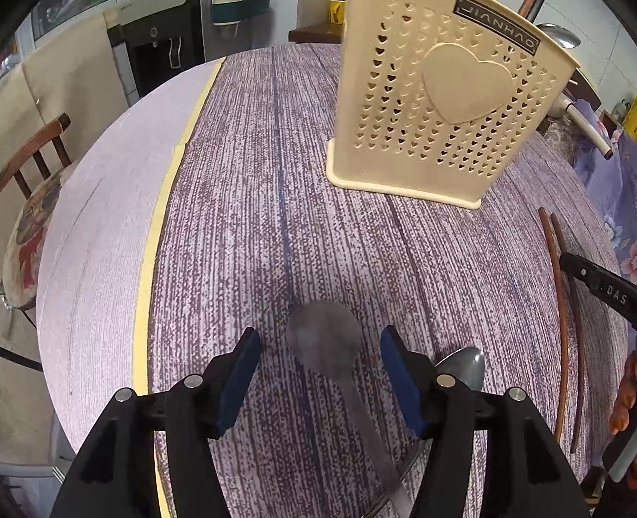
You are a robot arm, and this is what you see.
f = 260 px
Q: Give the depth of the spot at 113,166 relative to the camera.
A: 18.4 centimetres
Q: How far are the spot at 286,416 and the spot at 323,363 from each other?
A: 3.3 centimetres
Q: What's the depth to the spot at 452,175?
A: 16.0 centimetres
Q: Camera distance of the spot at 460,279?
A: 15.0 centimetres
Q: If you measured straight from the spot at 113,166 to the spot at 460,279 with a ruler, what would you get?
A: 31.9 centimetres
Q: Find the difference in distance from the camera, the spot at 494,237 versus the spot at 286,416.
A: 6.5 centimetres
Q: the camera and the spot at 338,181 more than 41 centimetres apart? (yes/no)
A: no
